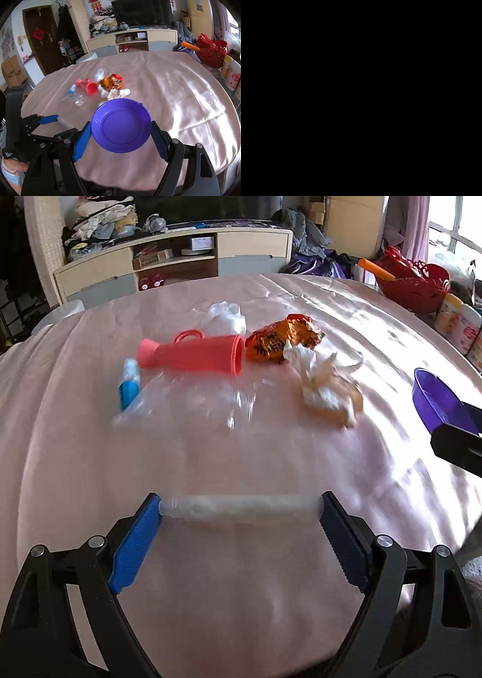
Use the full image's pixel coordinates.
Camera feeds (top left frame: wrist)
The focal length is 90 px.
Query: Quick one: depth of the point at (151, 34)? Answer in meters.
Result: 1.054m
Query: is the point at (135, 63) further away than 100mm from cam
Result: Yes
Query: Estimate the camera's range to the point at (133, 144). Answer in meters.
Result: 0.102m
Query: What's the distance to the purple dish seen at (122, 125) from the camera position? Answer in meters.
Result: 0.121m
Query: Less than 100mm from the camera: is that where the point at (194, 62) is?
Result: No
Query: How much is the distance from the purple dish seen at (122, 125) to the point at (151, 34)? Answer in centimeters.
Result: 141.9cm
